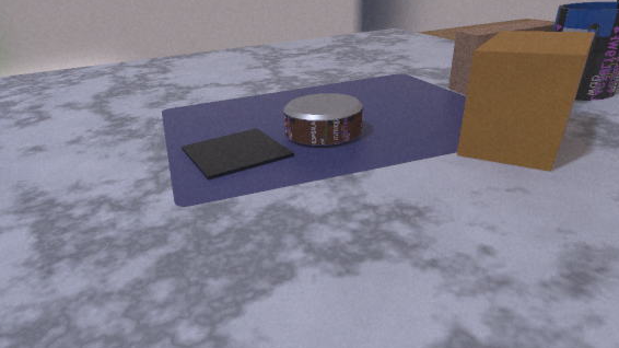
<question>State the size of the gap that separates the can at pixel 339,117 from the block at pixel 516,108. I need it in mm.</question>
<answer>100 millimeters</answer>
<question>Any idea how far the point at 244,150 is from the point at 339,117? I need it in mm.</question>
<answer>102 millimeters</answer>
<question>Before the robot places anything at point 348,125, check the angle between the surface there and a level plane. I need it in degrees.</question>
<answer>90°</answer>
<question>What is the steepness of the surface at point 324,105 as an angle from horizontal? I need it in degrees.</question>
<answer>0°</answer>
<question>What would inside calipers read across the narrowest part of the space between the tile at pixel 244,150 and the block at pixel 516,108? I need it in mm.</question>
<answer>155 millimeters</answer>
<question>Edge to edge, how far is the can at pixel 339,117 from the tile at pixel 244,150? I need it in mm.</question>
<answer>13 millimeters</answer>
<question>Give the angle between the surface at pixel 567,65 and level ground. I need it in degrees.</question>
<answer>90°</answer>
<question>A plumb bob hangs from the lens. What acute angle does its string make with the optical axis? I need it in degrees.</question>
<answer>64°</answer>
